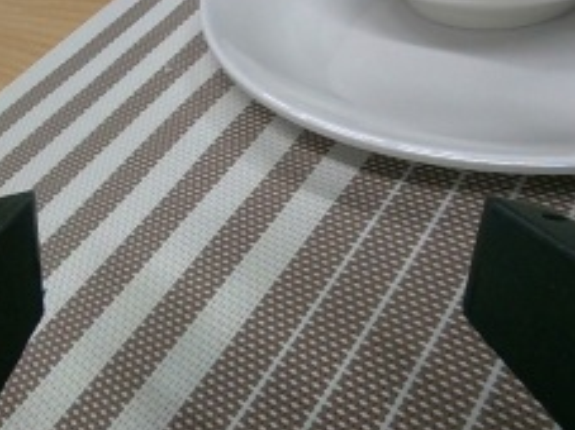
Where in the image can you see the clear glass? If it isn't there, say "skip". skip
Between the spot at pixel 87,393 and the plate at 474,74, which is nearer the lens? Reply in plain English. If it isn't there, say "skip". The spot at pixel 87,393, I think.
